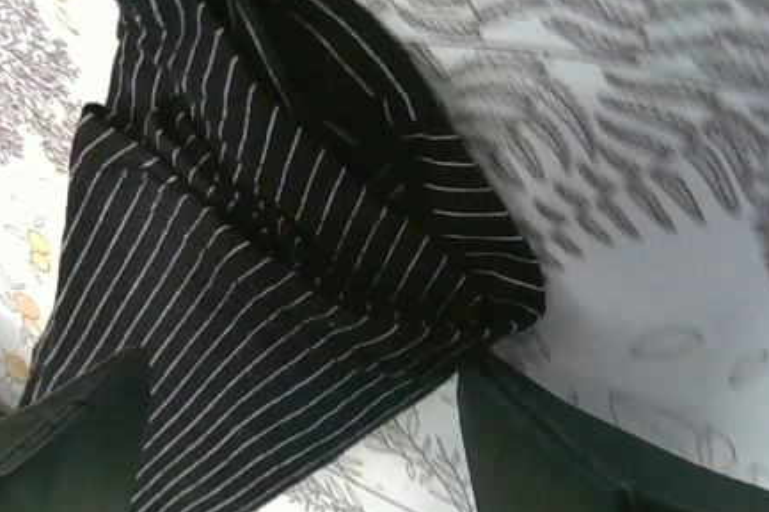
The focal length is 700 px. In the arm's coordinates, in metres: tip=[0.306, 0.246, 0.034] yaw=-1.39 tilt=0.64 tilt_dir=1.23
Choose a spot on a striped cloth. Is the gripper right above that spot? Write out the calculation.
Striped cloth: pixel (286, 228)
Where the gripper would land: (329, 335)
Offset right in the picture ≈ -0.012 m
Offset up in the picture ≈ 0.024 m
Picture right, in the arm's axes = (cos(yaw), sin(yaw)) = (cos(-1.39), sin(-1.39)) = (0.180, -0.984)
Picture up, in the arm's axes = (-sin(yaw), cos(yaw)) = (0.984, 0.180)
Move = offset right × picture right + offset up × picture up = -0.012 × (0.180, -0.984) + 0.024 × (0.984, 0.180) = (0.021, 0.016) m
Goal = tip + move = (0.306, 0.246) + (0.021, 0.016) = (0.327, 0.262) m
Distance to move = √(0.021² + 0.016²) = 0.026 m
Lined up (within 0.02 m)? 0.026 ≥ 0.02, so no
